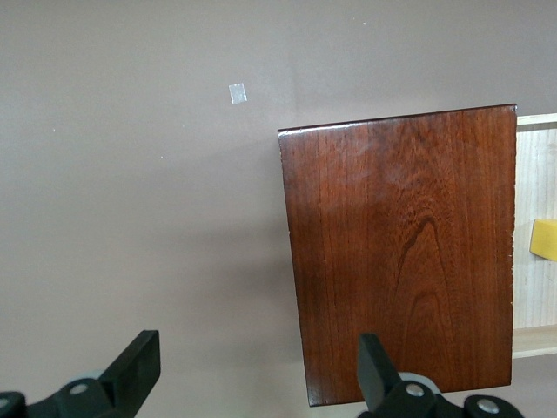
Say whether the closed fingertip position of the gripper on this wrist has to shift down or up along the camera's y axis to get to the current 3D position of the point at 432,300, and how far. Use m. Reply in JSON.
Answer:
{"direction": "down", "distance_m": 0.042}

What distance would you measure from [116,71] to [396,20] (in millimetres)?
454

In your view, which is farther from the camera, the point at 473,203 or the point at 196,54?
the point at 196,54

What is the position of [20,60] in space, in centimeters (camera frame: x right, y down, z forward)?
(-41.5, -24.2, 53.4)

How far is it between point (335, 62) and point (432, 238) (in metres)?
0.32

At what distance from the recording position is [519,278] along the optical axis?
490mm

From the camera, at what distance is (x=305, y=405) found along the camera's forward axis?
0.66m

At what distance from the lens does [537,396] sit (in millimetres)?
659

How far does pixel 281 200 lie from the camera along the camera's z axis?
58.0cm

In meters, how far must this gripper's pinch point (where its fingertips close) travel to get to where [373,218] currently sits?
0.25

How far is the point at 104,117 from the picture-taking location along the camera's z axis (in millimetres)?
551

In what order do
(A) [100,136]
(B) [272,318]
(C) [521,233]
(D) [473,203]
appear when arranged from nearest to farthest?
(D) [473,203], (C) [521,233], (A) [100,136], (B) [272,318]

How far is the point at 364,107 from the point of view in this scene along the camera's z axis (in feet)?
1.81

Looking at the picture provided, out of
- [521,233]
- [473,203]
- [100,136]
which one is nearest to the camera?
[473,203]

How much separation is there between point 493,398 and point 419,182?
0.30m

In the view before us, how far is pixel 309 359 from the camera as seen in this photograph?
40.7 cm

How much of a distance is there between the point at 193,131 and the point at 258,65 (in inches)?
5.88

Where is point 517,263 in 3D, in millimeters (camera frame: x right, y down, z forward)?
(343, 74, 486)

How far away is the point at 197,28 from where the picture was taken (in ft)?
1.73

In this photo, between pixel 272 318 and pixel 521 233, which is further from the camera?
pixel 272 318

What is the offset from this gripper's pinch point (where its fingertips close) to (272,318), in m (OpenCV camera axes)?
(-0.005, 0.132, 0.455)

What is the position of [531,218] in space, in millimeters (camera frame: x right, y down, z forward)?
(354, 8, 474)

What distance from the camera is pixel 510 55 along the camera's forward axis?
0.54 metres

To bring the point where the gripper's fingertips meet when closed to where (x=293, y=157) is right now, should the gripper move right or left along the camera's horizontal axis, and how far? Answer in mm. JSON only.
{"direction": "right", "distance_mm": 24}

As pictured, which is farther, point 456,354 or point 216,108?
point 216,108

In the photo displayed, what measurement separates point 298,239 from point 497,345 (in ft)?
0.92

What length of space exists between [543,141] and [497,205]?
0.17m
